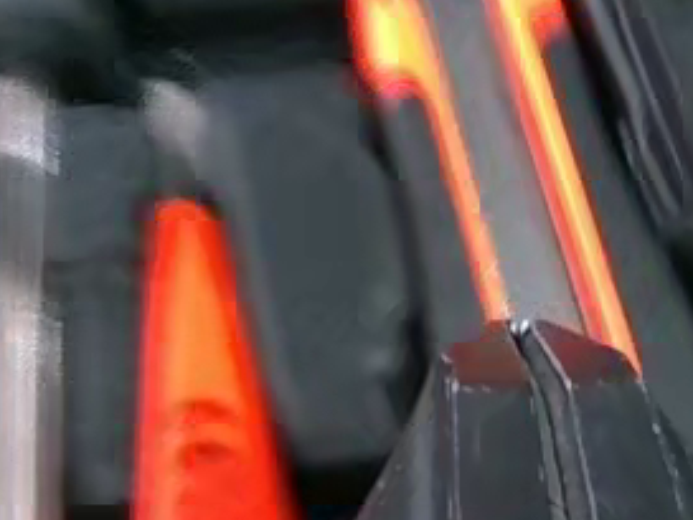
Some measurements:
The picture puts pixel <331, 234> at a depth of 12.0 cm.
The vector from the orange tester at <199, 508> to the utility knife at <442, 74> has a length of 6.3 cm.
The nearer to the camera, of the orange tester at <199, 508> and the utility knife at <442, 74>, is the orange tester.
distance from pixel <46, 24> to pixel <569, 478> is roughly 9.9 cm
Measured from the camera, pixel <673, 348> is 11.3 cm away.
